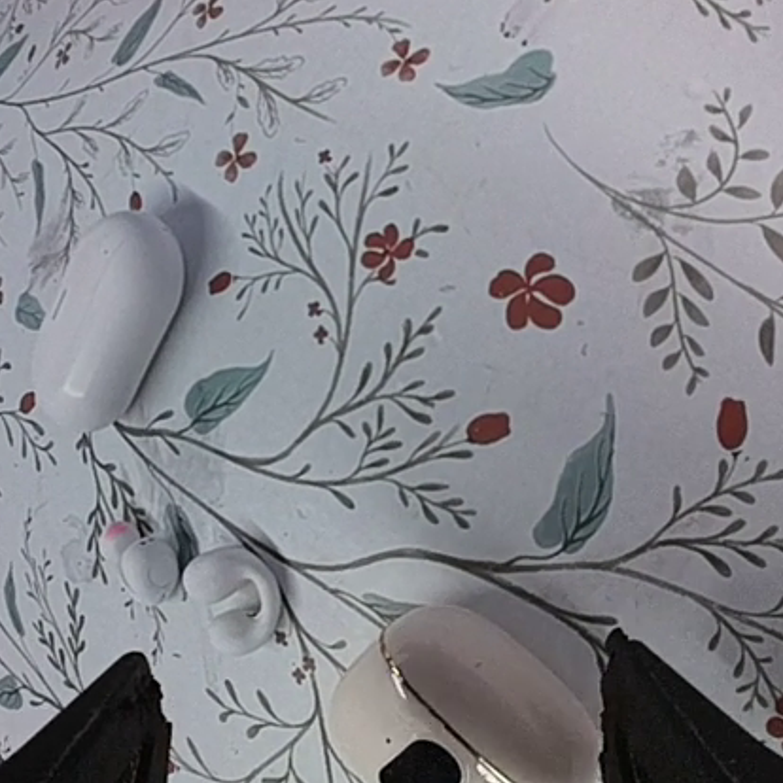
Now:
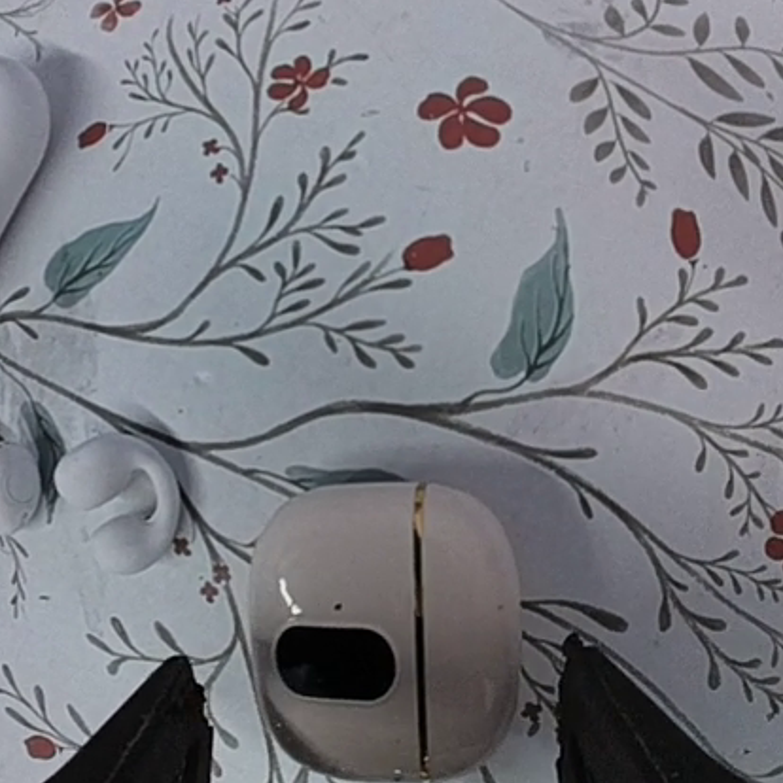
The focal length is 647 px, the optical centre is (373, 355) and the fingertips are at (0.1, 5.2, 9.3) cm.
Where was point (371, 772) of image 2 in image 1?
out of view
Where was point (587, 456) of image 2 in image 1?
[608, 623]
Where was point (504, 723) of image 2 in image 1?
out of view
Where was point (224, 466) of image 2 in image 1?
[316, 583]
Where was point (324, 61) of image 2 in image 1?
[409, 231]
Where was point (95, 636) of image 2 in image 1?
[212, 691]
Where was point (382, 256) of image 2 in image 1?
[450, 427]
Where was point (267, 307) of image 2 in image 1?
[355, 460]
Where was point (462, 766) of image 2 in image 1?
out of view
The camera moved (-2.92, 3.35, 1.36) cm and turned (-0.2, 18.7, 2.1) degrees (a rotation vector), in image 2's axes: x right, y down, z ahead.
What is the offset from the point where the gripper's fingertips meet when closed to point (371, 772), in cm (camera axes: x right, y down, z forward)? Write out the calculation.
Match in image 1: out of view, so can't triangulate
Estimated depth ~ 9.1 cm
Right of the camera ~ 0.0 cm
Down from the camera ~ 6.8 cm
Offset = (right, down, depth) - fingertips = (0.0, 6.8, 9.1) - (0.1, 5.2, 9.3) = (-0.1, 1.6, -0.2) cm
Between the fingers? maybe
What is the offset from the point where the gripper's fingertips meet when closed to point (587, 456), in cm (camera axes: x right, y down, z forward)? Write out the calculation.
Match in image 1: (608, 623)
Lens distortion: too large to triangulate
Estimated depth ~ 11.0 cm
Right of the camera ~ 3.8 cm
Down from the camera ~ 1.8 cm
Offset = (right, down, depth) - fingertips = (3.8, 1.8, 11.0) - (0.1, 5.2, 9.3) = (3.7, -3.4, 1.7) cm
Between the fingers? no
